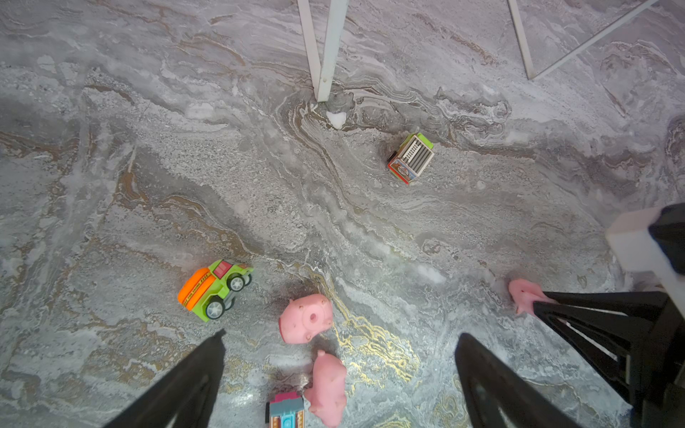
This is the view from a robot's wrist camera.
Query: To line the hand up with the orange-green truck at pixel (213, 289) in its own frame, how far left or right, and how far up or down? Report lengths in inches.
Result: 3.8in to the left and 1.8in down
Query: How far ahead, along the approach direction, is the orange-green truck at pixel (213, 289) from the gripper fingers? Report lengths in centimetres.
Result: 7.6cm
